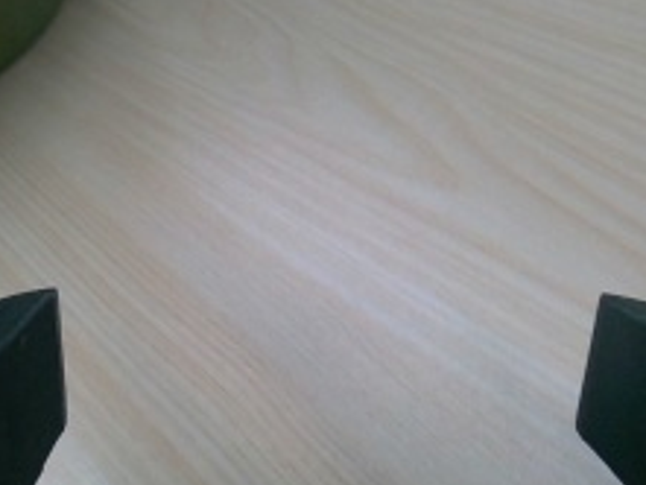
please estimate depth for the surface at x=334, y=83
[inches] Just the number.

8.3

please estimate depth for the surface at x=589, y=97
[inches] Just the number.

8.1

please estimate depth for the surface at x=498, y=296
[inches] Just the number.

6.3

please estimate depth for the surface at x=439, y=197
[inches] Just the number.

7.1

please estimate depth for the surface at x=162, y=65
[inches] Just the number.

8.5

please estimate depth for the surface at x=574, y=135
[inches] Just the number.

7.7

